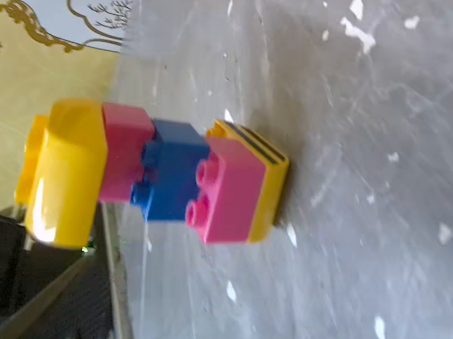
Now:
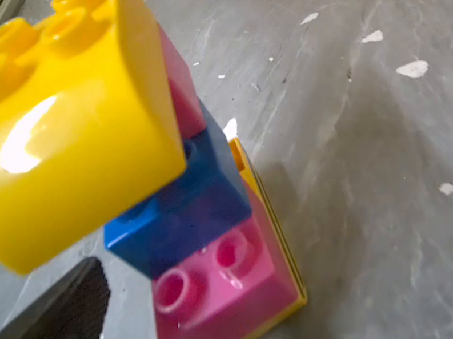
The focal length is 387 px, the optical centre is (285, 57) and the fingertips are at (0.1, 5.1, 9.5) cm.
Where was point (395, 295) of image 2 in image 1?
[326, 119]
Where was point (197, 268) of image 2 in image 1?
[202, 195]
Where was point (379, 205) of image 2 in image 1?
[302, 80]
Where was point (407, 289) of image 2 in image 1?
[329, 110]
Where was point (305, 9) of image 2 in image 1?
[225, 4]
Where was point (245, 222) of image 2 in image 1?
[209, 154]
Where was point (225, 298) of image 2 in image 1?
[215, 196]
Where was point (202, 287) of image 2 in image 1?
[206, 201]
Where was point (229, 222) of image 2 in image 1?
[199, 161]
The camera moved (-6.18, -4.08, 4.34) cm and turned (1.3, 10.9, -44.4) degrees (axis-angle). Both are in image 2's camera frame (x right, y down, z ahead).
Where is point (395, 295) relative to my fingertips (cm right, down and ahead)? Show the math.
Same point in image 1: (326, 119)
Lens distortion: small
Corrected for the turn = (326, 119) rotated by (-1.3, -10.9, 44.4) degrees = (200, 112)
Parallax in x = 200 − 395 = -195 px
Pixels from centre = 200 − 285 = -85 px
Depth = (focal length × move right − pixels from centre × move ahead) / parallax = (387 × (-6.18) − (-85) × 4.34) / (-195) = (-2391.66 − (-368.9)) / (-195) = -2022.76 / (-195) = 10.4 cm
Right of the camera ≈ 2.9 cm
Down from the camera ≈ 6.0 cm
From the fingertips = (right, down, depth) − fingertips = (2.9, 6.0, 10.4) − (0.1, 5.1, 9.5) = (2.8, 0.9, 0.9) cm
Would closing now pinch that exact spot? maybe
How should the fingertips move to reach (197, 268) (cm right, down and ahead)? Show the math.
Same point in image 1: (202, 195)
Lens distortion: small
Corrected for the turn = (202, 195) rotated by (-1.3, -10.9, 44.4) degrees = (42, 81)
Parallax in y = 81 − 268 = -187 px
Pixels from centre = 81 − 57 = 24 px
Depth = (focal length × move down − pixels from centre × move ahead) / parallax = (387 × (-4.08) − 24 × 4.34) / (-187) = (-1578.96 − 104.16) / (-187) = -1683.12 / (-187) = 9.0 cm
Right of the camera ≈ -2.0 cm
Down from the camera ≈ 4.6 cm
From the fingertips = (right, down, depth) − fingertips = (-2.0, 4.6, 9.0) − (0.1, 5.1, 9.5) = (-2.1, -0.5, -0.5) cm
Would closing now pinch that exact spot? maybe
